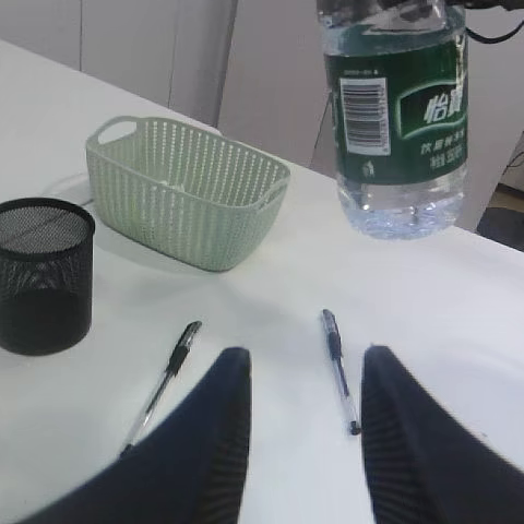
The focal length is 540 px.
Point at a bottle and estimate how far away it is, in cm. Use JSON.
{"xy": [395, 54], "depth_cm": 26.4}
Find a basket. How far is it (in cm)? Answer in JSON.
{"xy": [171, 202], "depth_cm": 53.7}
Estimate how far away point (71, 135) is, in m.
0.78
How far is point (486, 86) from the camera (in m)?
1.72
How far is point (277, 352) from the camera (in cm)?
50.4
